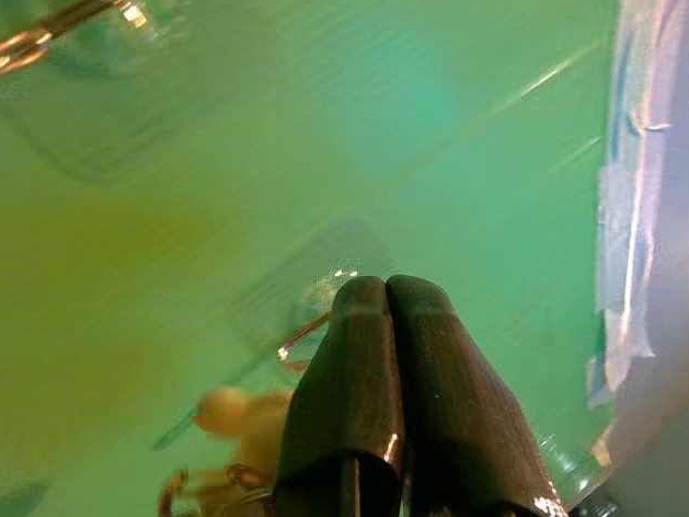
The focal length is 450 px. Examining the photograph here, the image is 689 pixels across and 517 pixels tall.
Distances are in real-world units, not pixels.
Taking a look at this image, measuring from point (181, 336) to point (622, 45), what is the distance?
21.7cm

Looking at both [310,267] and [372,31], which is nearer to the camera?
[372,31]

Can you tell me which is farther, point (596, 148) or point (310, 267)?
point (596, 148)

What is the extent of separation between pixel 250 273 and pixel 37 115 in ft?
0.230

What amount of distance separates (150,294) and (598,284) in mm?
277

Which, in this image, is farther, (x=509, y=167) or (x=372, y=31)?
(x=509, y=167)

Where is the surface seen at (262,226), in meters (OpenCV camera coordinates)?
(-0.026, -0.010, 0.140)

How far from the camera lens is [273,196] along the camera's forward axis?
136 millimetres

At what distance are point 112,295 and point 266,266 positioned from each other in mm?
46

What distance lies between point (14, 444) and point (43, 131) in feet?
0.310

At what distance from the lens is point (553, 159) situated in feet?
0.667

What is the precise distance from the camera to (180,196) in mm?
123

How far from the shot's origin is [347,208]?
0.152 m

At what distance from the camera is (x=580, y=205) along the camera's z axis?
234mm

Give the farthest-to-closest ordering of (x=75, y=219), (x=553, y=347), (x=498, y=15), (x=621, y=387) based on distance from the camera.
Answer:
(x=621, y=387), (x=553, y=347), (x=498, y=15), (x=75, y=219)

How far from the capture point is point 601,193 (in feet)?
0.792

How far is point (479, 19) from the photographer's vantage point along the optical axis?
14.6cm

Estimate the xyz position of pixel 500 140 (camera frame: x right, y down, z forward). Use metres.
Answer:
(0.062, -0.047, 0.177)

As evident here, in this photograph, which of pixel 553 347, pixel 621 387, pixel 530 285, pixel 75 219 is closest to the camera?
pixel 75 219

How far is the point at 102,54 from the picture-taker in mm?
101

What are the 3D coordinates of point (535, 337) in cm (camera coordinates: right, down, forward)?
(11.9, 5.0, 27.8)

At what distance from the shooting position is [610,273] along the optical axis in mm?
294

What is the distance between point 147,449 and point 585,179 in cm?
23.1
